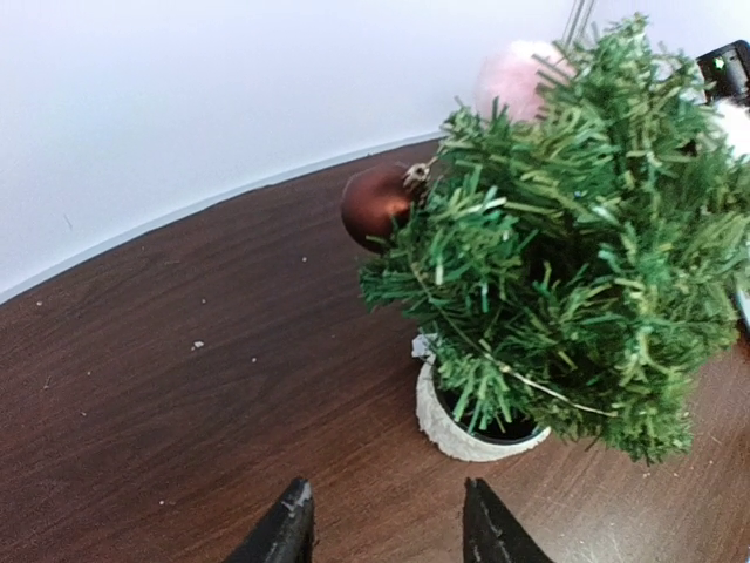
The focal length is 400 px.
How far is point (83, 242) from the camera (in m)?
0.376
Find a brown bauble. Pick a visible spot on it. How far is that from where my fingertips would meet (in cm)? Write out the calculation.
Where the fingertips would meet: at (389, 498), depth ≈ 9.3 cm
Brown bauble: at (379, 198), depth ≈ 18.7 cm
Forward = object depth - fingertip depth = 18.7 - 9.3 = 9.4 cm
Right of the fingertips ≈ -0.4 cm
Down from the fingertips ≈ -9.9 cm
Distance = √(forward² + right² + down²) = √(9.4² + (-0.4)² + (-9.9)²) = 13.7 cm
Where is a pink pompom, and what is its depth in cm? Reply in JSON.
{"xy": [509, 79], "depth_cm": 14.2}
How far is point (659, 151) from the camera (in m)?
0.114
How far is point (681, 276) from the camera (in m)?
0.108
